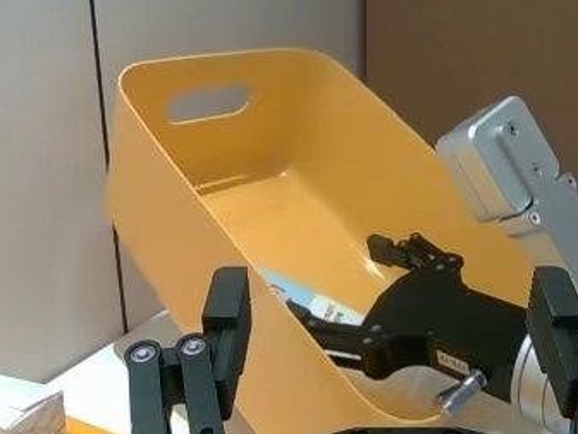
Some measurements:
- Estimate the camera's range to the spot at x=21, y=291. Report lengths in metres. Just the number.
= 0.513
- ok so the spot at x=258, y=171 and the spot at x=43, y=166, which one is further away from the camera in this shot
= spot at x=258, y=171
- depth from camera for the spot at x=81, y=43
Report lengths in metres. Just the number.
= 0.515
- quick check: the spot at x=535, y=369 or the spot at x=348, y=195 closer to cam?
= spot at x=535, y=369
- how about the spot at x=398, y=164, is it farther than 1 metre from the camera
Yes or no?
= No
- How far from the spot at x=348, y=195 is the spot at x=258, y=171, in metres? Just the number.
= 0.083
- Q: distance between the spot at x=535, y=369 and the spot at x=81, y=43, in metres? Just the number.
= 0.393
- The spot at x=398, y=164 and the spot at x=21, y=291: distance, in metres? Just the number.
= 0.289
